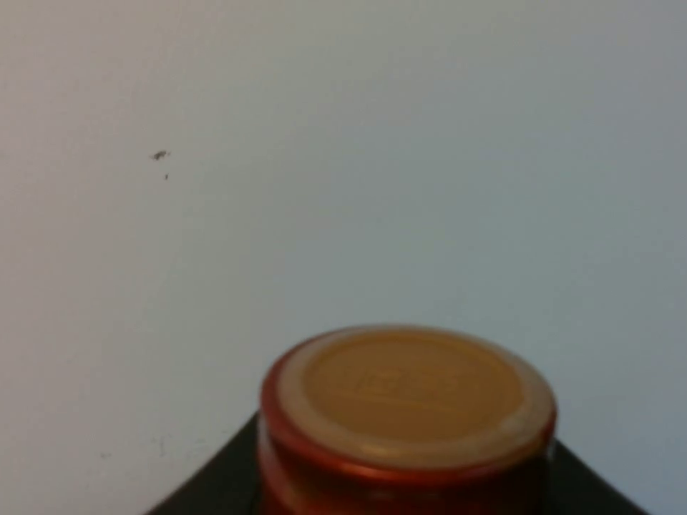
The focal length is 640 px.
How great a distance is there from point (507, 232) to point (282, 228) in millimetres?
127

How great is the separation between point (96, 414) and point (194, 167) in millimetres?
103

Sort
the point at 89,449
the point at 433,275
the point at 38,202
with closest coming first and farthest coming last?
the point at 38,202, the point at 89,449, the point at 433,275

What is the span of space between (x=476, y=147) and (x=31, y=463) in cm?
22.9

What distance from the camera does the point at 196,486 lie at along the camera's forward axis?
8.1 centimetres

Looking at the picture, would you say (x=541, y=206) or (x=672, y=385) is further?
(x=672, y=385)

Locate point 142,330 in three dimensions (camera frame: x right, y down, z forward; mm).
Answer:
(-77, 28, 255)

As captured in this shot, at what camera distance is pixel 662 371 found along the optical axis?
1.471 feet

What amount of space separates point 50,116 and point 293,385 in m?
0.183

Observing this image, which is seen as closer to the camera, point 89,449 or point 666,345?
point 89,449

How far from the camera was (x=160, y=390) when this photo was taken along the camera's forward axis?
0.266m

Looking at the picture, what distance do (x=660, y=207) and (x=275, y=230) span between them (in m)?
0.251

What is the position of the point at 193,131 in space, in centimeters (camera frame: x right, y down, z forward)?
(-5.5, -4.6, 24.1)

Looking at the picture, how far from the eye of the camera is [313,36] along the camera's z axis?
25.1cm

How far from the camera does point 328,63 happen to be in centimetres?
25.7

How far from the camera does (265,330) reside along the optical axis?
11.06 inches

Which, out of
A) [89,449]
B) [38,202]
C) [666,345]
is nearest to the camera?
[38,202]

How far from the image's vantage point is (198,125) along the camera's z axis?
24.1cm

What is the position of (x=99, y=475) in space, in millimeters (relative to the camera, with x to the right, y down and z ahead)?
(-97, 87, 264)

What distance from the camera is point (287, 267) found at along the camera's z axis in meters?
0.276

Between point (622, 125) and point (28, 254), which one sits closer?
point (28, 254)

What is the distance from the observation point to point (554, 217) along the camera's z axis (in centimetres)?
34.5

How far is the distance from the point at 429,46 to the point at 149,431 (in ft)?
0.652
